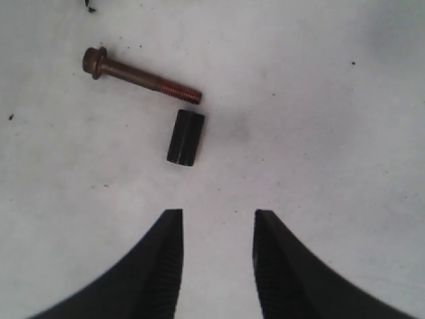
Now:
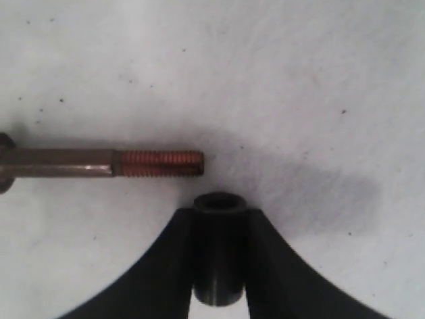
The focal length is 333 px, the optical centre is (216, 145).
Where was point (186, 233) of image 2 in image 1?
on the gripper
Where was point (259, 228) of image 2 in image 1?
on the gripper
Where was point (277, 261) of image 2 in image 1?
on the gripper
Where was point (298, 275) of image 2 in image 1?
on the gripper
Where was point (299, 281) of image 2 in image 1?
on the gripper
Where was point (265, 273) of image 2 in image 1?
on the gripper
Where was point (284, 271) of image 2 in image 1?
on the gripper
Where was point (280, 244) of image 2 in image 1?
on the gripper
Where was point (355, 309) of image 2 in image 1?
on the gripper
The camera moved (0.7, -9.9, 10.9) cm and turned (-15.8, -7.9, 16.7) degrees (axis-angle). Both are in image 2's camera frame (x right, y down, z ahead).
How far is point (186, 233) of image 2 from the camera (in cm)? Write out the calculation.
Same point in image 1: it moves with the camera, so can't triangulate
Estimated depth ≈ 9.7 cm
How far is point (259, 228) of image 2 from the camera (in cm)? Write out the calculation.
Same point in image 1: it moves with the camera, so can't triangulate
Estimated depth ≈ 9.9 cm
